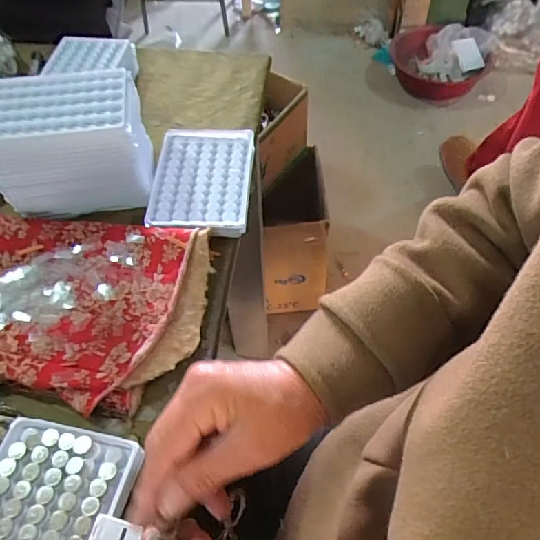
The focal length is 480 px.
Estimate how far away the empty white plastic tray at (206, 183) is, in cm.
47.5
